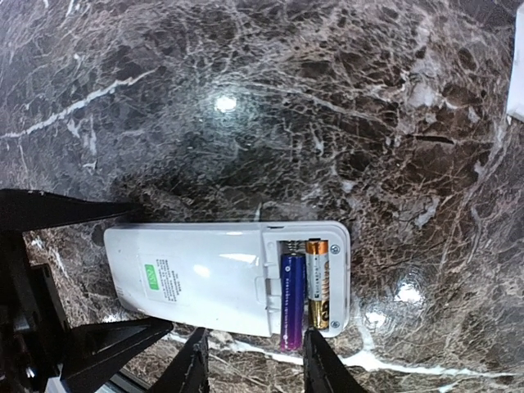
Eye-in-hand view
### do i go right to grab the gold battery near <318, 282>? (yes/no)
Yes.

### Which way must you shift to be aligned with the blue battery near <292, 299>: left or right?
Right.

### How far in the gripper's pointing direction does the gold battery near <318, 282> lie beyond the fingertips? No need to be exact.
Around 1 inch.

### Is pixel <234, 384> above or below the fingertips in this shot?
Pixel <234, 384> appears below the fingertips in the shot.

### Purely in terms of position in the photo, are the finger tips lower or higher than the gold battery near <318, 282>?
In the photo, the finger tips appear lower than the gold battery near <318, 282>.

